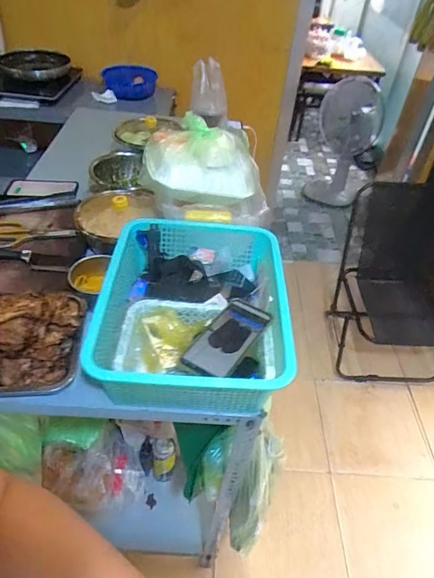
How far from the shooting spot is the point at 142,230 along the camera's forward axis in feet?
2.66

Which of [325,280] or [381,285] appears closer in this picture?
[381,285]

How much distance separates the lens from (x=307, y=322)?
2060 millimetres

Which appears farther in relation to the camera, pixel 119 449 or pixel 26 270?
pixel 119 449

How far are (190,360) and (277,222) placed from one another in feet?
6.87

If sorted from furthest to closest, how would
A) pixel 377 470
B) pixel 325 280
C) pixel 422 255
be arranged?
pixel 325 280 > pixel 422 255 > pixel 377 470

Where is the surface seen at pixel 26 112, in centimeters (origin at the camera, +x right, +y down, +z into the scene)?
(-74.8, -69.2, 165.4)

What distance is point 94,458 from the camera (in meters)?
1.13

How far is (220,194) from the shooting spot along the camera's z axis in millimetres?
910

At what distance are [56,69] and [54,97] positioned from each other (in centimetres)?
11.7

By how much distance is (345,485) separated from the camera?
1435 millimetres

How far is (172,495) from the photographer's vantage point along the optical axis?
1259 millimetres

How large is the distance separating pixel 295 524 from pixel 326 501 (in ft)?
0.47

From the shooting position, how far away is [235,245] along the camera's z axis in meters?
0.85

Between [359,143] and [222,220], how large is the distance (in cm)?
215.3

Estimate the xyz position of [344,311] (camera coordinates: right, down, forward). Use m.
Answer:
(0.589, 0.102, 1.940)

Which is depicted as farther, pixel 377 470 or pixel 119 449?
pixel 377 470

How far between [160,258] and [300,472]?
40.21 inches

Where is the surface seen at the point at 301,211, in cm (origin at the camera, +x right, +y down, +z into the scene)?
(55.8, -51.3, 276.7)

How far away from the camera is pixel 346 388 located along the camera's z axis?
5.653ft

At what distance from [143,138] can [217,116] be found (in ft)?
0.86

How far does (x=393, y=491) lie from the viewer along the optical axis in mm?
1430

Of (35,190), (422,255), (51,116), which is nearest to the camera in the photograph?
(35,190)
